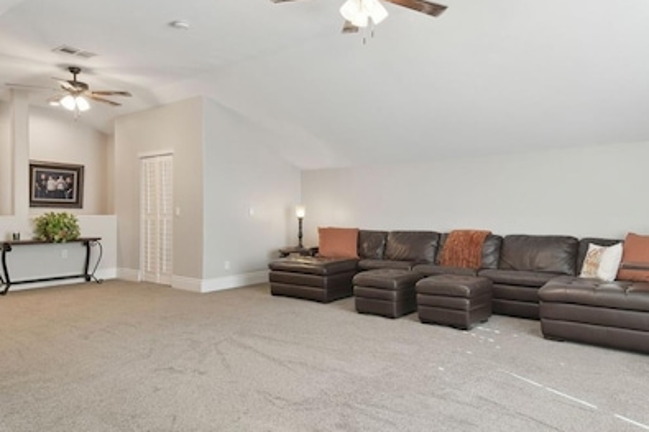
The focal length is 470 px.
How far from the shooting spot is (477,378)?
3256 mm

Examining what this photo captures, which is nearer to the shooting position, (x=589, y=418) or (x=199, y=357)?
(x=589, y=418)

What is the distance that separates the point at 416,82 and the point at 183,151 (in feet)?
12.5

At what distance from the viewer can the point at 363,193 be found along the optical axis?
7.64m

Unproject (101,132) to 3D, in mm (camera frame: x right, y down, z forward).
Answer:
(-4366, -1652, 9694)

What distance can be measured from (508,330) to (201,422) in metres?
3.10

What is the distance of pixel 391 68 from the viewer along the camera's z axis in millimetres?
5205

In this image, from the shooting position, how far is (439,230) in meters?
6.79

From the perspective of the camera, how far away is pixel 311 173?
838cm

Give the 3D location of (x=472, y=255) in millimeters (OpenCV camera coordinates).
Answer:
(1915, 507, 5981)

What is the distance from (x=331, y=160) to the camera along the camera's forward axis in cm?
779

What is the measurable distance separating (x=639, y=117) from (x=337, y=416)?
4360 mm

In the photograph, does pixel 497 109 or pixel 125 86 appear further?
pixel 125 86

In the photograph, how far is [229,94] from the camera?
6.81m

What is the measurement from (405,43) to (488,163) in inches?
90.0

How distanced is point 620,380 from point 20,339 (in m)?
4.99

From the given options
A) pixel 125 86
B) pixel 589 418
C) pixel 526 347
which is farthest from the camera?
pixel 125 86

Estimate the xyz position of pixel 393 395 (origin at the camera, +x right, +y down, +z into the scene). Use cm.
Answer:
(45, 114, 301)

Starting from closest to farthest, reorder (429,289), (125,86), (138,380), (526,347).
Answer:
(138,380) → (526,347) → (429,289) → (125,86)

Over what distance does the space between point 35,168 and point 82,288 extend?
267 centimetres

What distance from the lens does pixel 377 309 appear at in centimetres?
526

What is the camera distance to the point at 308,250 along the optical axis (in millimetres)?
7417

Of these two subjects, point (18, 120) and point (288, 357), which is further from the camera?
point (18, 120)
